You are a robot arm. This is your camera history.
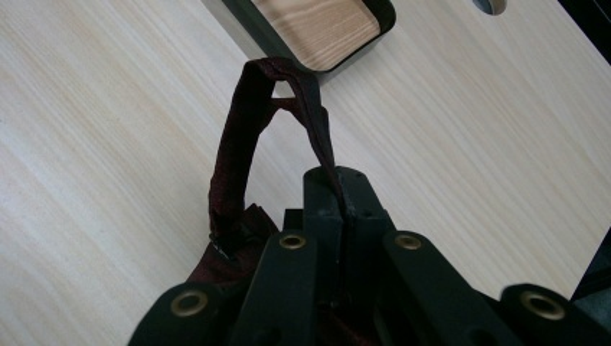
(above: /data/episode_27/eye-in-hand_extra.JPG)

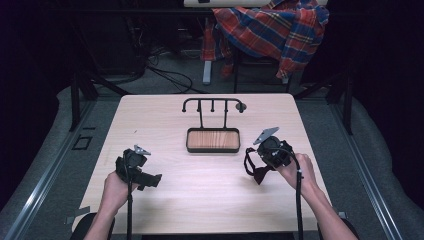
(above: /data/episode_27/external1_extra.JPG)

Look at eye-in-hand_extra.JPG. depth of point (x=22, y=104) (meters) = 0.187
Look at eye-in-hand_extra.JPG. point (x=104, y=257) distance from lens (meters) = 0.182
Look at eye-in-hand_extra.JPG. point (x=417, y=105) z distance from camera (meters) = 0.268
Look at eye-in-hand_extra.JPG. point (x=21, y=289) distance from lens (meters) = 0.168
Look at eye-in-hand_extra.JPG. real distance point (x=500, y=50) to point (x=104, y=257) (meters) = 0.380
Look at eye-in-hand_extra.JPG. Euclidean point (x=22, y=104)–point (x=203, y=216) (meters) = 0.127
